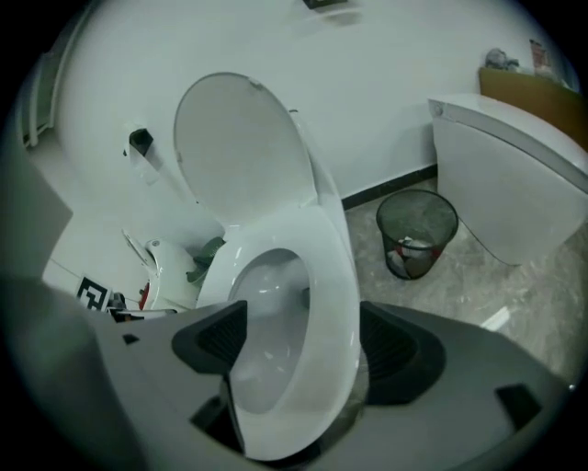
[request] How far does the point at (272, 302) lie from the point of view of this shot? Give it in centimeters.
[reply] The point at (272, 302) sits about 39.0 centimeters away.
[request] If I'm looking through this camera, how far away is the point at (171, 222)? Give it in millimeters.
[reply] It's roughly 908 millimeters from the lens.
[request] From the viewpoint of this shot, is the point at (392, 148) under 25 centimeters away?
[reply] no
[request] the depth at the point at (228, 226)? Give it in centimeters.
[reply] 41.5 centimeters or so.
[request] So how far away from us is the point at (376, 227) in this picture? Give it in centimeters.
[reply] 66.4 centimeters from the camera.
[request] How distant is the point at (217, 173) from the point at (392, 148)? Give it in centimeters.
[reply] 79.5 centimeters
